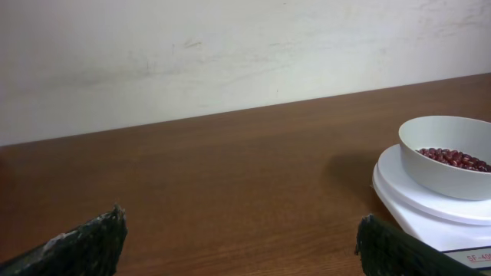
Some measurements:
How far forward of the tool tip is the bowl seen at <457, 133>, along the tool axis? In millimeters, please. Approx. 215 mm
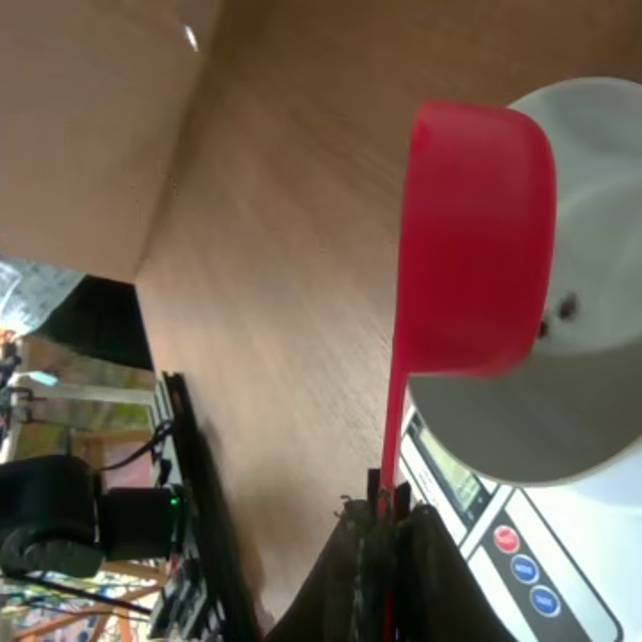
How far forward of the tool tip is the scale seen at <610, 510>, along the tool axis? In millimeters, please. Approx. 87 mm
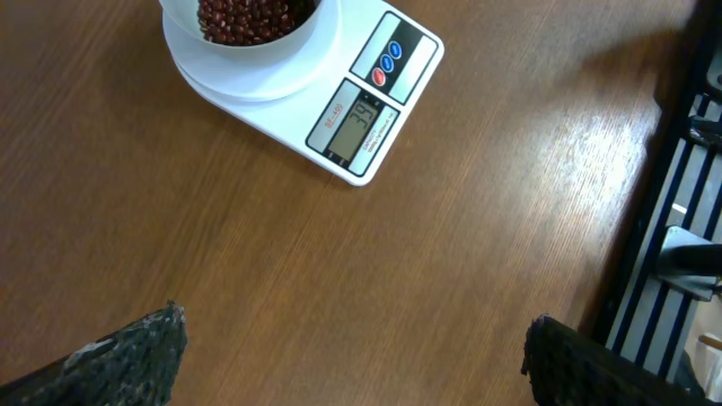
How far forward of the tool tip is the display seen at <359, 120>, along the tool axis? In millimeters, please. Approx. 236 mm
